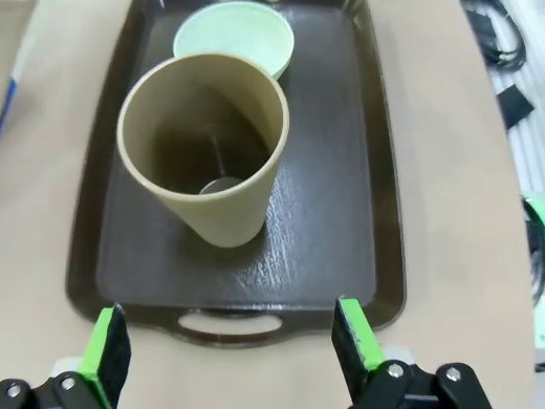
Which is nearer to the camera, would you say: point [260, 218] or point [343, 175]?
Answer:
point [260, 218]
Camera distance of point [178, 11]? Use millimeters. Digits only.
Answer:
424
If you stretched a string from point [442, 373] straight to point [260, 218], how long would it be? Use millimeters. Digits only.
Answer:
204
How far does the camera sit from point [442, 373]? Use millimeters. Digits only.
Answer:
92
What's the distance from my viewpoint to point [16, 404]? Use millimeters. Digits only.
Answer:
73
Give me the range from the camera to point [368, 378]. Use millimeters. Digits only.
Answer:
100
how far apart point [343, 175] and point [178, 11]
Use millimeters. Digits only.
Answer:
290
